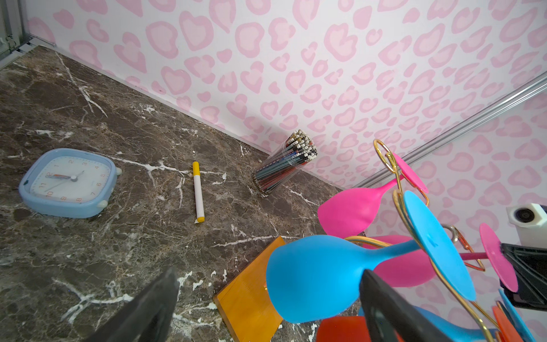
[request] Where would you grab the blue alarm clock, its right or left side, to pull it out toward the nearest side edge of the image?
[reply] left
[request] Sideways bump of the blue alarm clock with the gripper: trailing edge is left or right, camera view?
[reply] right
